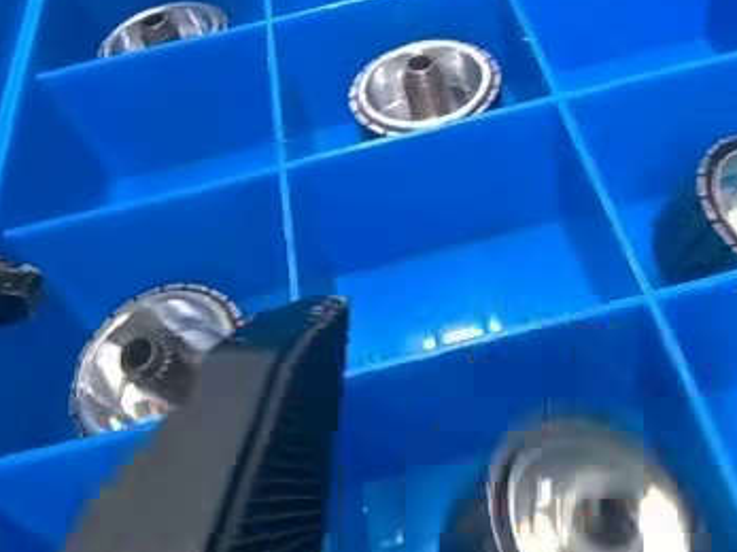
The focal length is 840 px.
Does the spot at pixel (x=636, y=463) or the spot at pixel (x=309, y=117) sit farther from the camera? Return JSON.
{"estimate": "spot at pixel (x=309, y=117)"}
what is distance of the spot at pixel (x=360, y=66) to the camera
In metres, please. A rough figure will do. Return JSON.
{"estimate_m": 0.19}
Quick one: depth of the spot at pixel (x=319, y=474) in metres? A rough figure will do. Return JSON.
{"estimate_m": 0.09}
Estimate depth: the spot at pixel (x=440, y=56). In metres, please. A rough figure will do. Return JSON.
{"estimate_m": 0.18}
camera to the spot at pixel (x=391, y=321) distance pls
In metres, please. A rough figure will do. Return JSON.
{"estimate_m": 0.17}
What depth would a depth sensor at the camera report for the spot at pixel (x=328, y=215) in metres? A rough figure will do. Return JSON.
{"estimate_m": 0.17}
Q: distance between the spot at pixel (x=636, y=463) and the spot at pixel (x=328, y=215) in metres? A rough figure will do. Return JSON.
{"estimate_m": 0.08}
